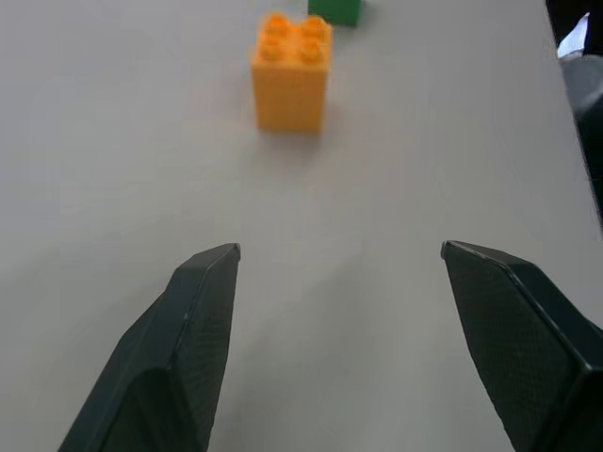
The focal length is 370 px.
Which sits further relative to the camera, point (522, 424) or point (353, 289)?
point (353, 289)

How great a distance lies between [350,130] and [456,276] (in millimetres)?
94

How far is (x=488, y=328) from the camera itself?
0.253ft

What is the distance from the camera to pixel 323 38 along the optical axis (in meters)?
0.152

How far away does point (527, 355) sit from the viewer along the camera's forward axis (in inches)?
2.58

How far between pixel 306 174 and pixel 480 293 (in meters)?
0.091

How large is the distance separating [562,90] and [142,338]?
218 mm

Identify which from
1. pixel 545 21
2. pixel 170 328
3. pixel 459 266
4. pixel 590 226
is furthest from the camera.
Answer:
pixel 545 21

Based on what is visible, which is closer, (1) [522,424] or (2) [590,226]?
(1) [522,424]

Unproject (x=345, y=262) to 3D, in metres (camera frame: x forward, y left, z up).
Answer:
(0.125, -0.015, -0.012)

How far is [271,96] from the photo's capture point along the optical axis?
154mm

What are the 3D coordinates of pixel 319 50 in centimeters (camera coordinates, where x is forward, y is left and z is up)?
(14.5, -0.7, 7.0)

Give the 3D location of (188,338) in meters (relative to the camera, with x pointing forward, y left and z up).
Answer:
(0.061, 0.019, -0.018)

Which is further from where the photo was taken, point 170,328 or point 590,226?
point 590,226

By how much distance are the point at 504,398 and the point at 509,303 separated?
0.019m

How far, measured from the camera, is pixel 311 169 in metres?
0.156

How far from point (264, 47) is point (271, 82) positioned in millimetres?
13

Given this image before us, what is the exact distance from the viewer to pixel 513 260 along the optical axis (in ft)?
0.248

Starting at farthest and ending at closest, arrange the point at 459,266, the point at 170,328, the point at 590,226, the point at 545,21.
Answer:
the point at 545,21 → the point at 590,226 → the point at 459,266 → the point at 170,328

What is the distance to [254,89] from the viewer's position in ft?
0.498

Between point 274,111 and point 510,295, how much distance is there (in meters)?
0.121

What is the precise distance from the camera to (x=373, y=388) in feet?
0.328

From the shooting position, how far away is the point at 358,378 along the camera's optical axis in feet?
0.339
